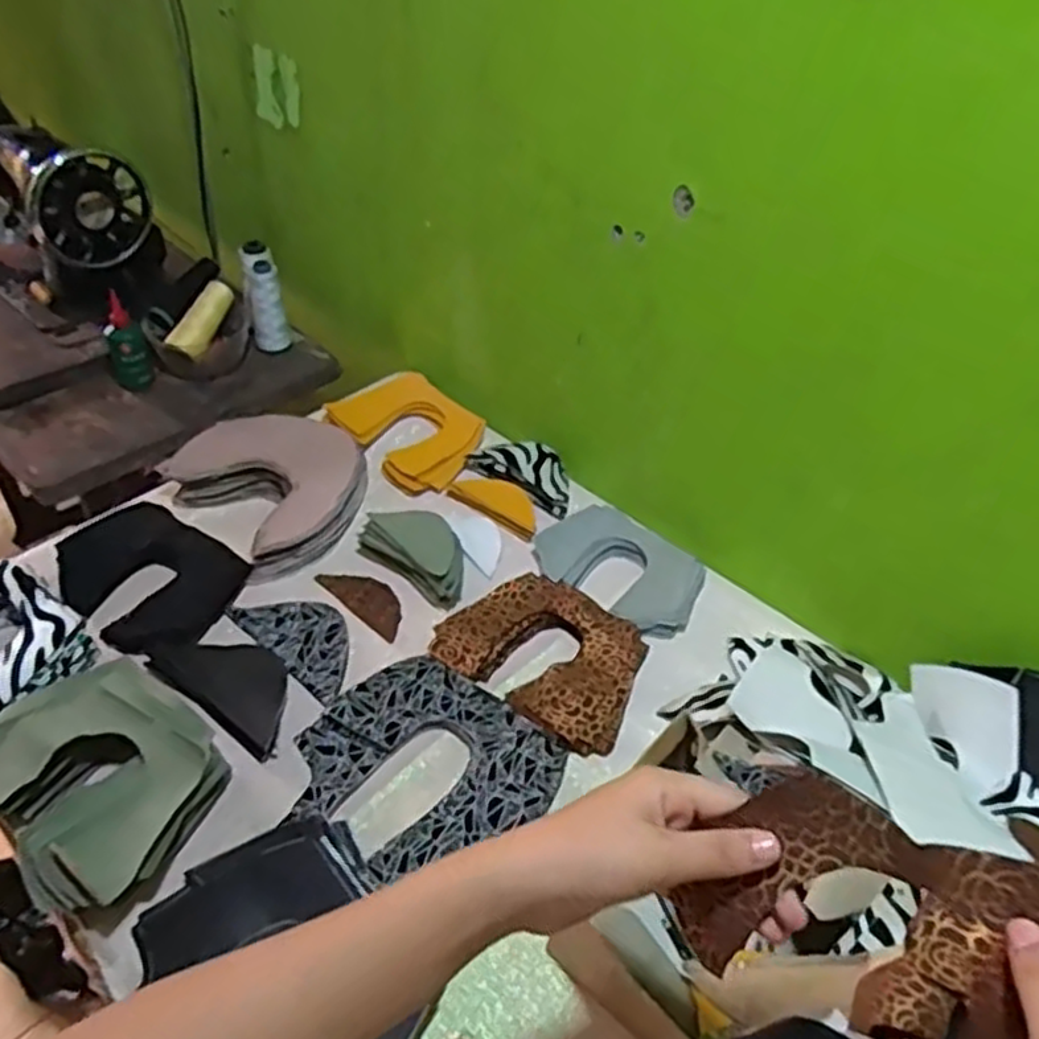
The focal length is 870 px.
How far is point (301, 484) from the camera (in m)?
0.86
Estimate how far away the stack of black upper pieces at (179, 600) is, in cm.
80.8
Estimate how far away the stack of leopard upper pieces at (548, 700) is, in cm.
76.0
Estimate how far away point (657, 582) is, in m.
0.83
